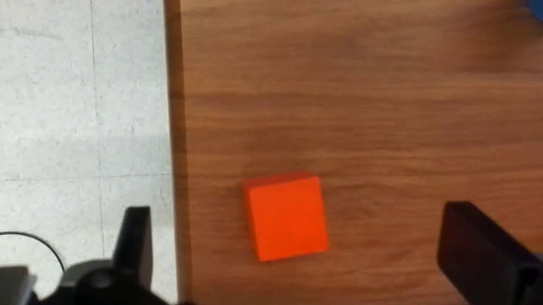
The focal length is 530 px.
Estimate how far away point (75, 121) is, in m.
0.971
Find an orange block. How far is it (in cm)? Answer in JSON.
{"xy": [283, 195], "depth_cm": 21.3}
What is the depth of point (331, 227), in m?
0.245
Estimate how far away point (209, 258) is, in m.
0.246
